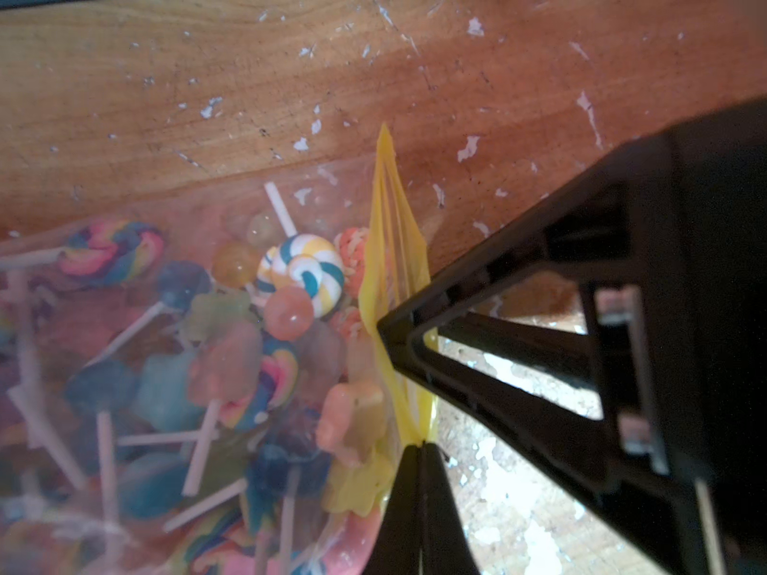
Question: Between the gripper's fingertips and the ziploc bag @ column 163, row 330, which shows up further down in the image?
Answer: the gripper's fingertips

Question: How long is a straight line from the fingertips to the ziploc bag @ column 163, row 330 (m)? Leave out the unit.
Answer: 0.089

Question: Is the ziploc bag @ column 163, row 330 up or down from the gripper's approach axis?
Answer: up

